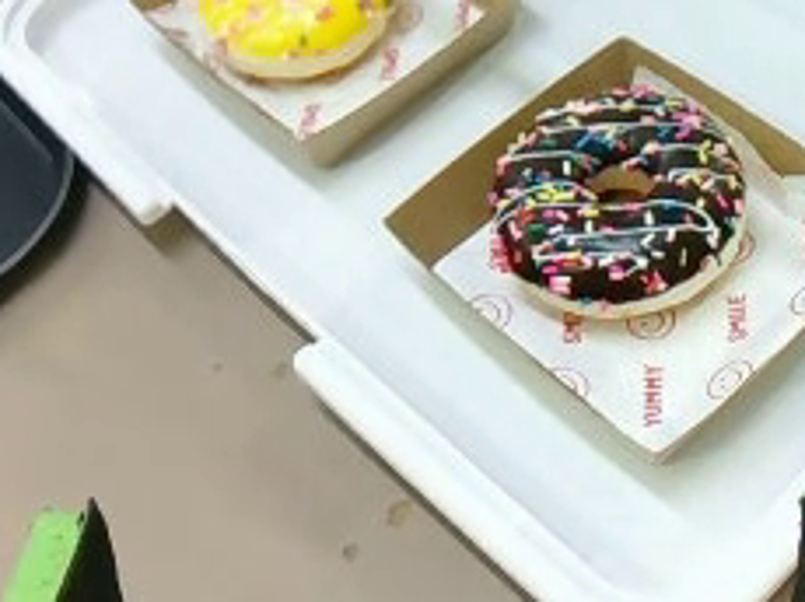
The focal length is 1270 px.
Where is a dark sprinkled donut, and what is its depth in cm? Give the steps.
Location: (617, 201)
Edges: (502, 237), (740, 166)
Span in pixels = √((740 - 502)² + (237 - 166)²) = 248 px
Actual span ≈ 9.0 cm
Distance from the camera = focal length × actual span / span in pixels = 1270 × 9.0 / 248 = 46.1 cm
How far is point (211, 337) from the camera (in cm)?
48.3
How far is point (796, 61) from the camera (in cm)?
54.0
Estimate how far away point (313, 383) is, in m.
0.44
